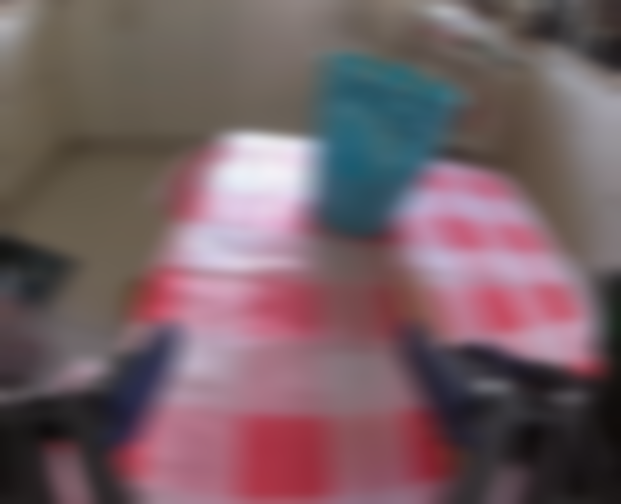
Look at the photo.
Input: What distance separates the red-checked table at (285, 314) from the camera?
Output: about 22.8 centimeters
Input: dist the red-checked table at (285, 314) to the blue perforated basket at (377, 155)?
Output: about 14.3 centimeters
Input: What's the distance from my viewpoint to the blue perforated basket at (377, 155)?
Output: about 22.9 centimeters
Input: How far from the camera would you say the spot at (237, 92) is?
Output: about 96.7 centimeters
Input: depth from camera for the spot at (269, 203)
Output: about 31.5 centimeters
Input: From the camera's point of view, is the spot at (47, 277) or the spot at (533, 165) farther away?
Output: the spot at (533, 165)
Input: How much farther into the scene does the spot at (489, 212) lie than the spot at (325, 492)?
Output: about 24.4 centimeters
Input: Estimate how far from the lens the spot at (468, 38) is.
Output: about 59.7 centimeters
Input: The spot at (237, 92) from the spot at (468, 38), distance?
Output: about 79.1 centimeters
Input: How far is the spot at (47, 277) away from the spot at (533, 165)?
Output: about 154.5 centimeters
